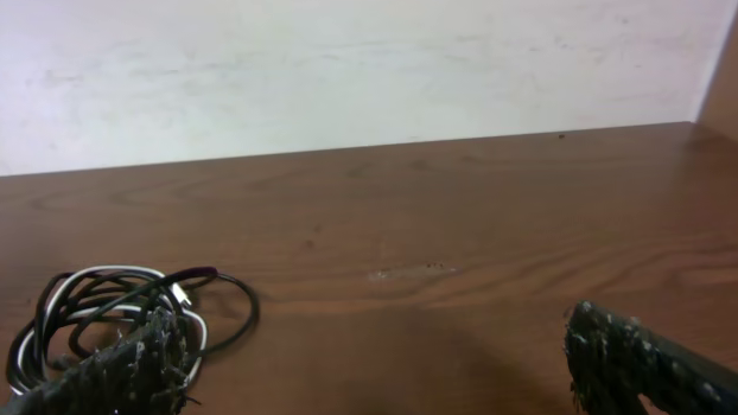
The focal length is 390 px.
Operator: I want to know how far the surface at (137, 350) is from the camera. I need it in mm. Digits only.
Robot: 77
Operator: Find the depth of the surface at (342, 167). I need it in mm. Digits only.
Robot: 550
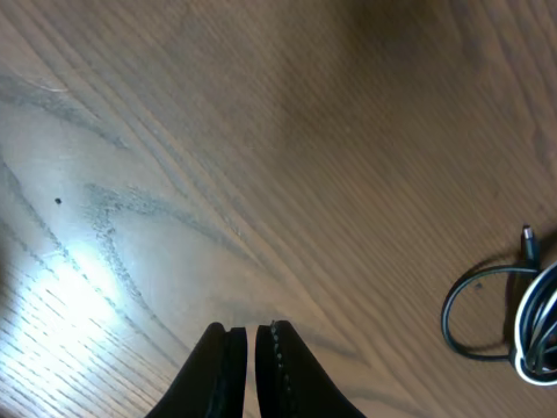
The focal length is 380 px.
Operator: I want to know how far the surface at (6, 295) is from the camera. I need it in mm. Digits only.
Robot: 216
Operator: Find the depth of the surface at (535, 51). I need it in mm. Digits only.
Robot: 246
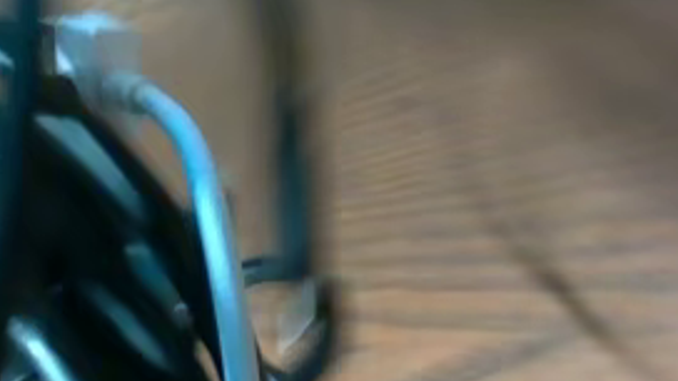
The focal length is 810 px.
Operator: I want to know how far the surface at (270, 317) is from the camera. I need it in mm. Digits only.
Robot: 328
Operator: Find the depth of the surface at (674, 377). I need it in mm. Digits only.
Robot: 213
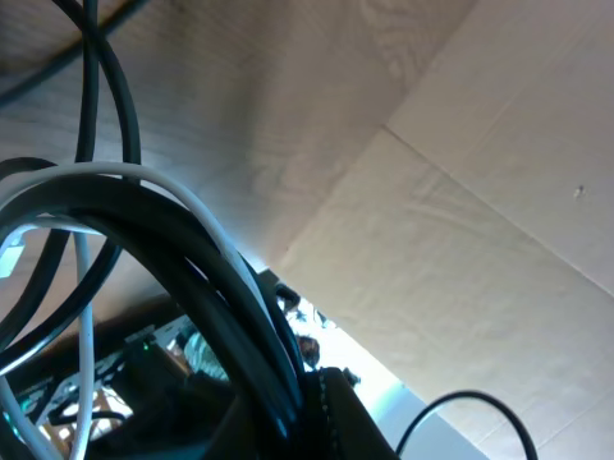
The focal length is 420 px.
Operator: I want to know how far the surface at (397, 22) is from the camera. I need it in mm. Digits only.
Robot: 496
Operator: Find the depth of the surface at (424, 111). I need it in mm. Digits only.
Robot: 834
